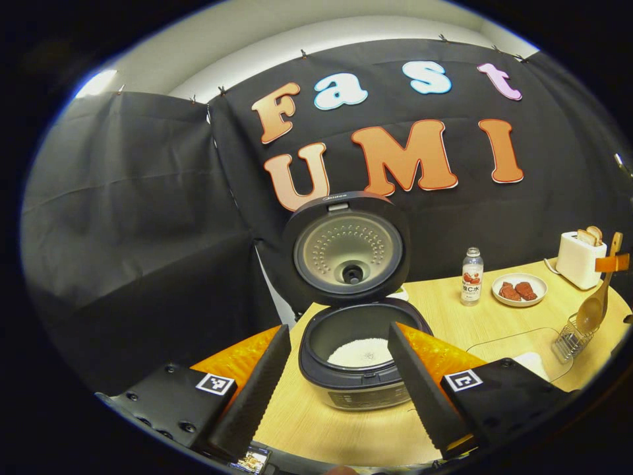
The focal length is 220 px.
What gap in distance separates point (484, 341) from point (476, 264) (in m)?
0.237

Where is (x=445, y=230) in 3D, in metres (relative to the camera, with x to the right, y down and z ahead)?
(0.464, -0.031, 0.660)

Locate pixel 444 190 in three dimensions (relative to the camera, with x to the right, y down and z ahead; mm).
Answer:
(445, -188, 622)

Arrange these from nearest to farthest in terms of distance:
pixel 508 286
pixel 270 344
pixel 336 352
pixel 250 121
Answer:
1. pixel 270 344
2. pixel 336 352
3. pixel 508 286
4. pixel 250 121

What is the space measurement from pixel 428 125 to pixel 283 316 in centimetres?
130.8

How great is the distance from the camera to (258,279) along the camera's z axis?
1.065 meters

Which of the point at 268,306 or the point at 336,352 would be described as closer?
the point at 336,352

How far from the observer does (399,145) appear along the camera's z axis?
25.27 inches

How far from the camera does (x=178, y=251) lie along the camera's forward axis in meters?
0.688

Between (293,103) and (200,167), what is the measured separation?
0.557 metres

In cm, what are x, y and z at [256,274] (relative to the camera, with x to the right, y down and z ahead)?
(-31.6, 21.8, 105.0)

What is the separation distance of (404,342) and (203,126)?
135.6cm

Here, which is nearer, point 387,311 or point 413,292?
point 387,311

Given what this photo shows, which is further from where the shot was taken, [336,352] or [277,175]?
[277,175]

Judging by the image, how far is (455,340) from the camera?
36.6 cm

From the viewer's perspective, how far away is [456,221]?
0.632 metres

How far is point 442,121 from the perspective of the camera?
54.4cm

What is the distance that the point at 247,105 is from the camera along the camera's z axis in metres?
0.871

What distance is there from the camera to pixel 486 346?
11.68 inches

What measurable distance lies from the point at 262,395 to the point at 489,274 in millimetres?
853

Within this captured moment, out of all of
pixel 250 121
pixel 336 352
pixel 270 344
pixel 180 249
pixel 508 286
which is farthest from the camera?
pixel 250 121

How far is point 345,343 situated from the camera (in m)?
0.388

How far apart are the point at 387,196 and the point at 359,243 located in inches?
17.14
